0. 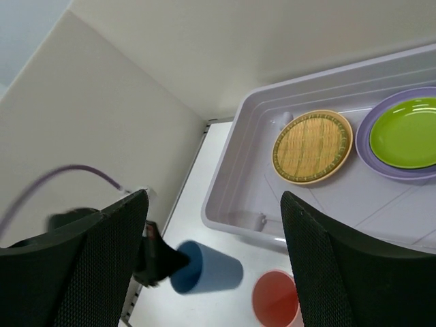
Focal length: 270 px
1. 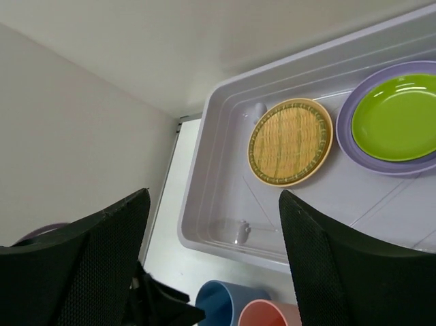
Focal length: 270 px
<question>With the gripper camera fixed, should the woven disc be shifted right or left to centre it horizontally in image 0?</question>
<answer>Left</answer>
